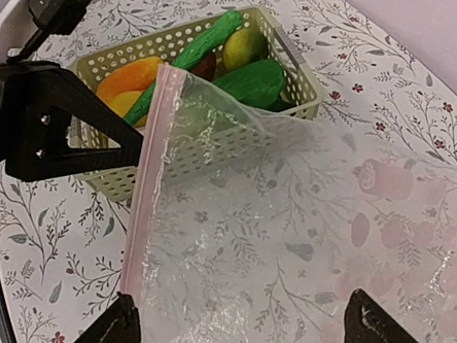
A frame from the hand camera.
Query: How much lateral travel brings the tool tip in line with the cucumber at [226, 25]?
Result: 0.5 in to the left or so.
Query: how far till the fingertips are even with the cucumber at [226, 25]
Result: Something like 16.7 in.
